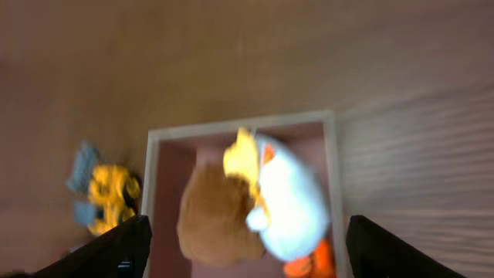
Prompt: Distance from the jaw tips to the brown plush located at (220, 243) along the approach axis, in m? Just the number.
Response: 0.094

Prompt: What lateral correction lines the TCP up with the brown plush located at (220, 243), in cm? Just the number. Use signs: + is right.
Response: -2.3

